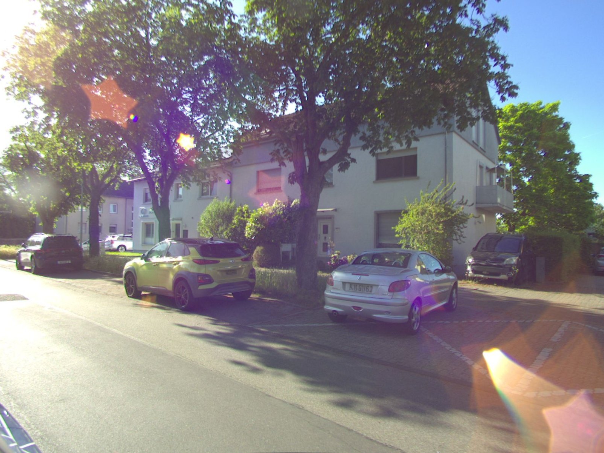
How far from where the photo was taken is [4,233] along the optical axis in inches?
1793

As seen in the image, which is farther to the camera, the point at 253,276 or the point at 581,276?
the point at 581,276

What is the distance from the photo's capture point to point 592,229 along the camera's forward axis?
109 feet

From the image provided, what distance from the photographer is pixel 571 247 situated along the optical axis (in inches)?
583

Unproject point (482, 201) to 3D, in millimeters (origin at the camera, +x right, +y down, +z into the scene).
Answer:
(8910, -1216, 18775)

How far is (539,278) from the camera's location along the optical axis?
551 inches

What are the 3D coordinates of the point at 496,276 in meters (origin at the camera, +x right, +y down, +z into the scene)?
(6.43, 1.60, 12.56)

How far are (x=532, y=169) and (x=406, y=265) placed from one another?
24.3 m

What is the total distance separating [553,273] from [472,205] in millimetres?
3653

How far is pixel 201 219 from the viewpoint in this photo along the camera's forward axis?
26386 mm

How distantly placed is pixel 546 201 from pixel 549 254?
46.2 ft

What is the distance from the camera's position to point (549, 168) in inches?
1145

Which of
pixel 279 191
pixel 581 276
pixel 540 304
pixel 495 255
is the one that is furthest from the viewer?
pixel 279 191

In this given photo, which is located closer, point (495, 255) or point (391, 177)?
point (495, 255)

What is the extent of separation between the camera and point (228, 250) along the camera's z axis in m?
8.65

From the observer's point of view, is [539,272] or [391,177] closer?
[539,272]

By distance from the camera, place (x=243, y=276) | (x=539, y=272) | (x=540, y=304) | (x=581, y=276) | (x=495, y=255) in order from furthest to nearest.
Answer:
(x=581, y=276) → (x=539, y=272) → (x=495, y=255) → (x=540, y=304) → (x=243, y=276)

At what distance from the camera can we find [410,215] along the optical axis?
17.0 m

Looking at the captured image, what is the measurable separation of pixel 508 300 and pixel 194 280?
25.3 ft

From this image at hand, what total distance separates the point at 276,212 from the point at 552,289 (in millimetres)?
12205

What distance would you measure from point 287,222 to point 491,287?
10.3 meters

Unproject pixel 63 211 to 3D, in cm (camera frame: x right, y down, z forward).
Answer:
(-1610, -101, 2514)

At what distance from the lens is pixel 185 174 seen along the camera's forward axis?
17204mm
